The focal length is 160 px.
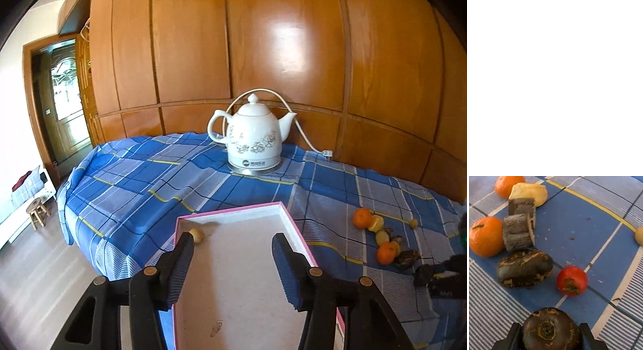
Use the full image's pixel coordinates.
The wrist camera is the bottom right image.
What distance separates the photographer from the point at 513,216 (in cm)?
13.1

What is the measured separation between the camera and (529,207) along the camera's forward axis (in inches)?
5.89

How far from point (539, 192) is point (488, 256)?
0.315ft

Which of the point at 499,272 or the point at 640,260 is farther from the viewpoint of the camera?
the point at 640,260

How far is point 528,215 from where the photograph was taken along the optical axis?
13.3 cm

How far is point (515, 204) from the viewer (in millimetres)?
149

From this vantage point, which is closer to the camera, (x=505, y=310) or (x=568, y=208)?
(x=505, y=310)

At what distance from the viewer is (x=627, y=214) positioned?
0.202m

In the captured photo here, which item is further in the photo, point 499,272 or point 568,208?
point 568,208

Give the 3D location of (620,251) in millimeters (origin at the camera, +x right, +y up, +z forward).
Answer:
(72, 14, 170)

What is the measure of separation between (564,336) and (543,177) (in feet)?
0.763

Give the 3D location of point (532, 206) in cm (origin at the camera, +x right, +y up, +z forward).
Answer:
(-2.2, 5.7, 15.1)

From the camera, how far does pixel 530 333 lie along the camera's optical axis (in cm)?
9.7

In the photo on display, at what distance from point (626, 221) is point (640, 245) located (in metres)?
0.039

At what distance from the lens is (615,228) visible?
0.614ft

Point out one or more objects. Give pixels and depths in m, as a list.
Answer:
- dark oblong fruit (524, 268): 0.110 m
- dark round fruit (552, 338): 0.094 m
- red tomato (572, 280): 0.124 m

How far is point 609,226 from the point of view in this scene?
18.8 cm
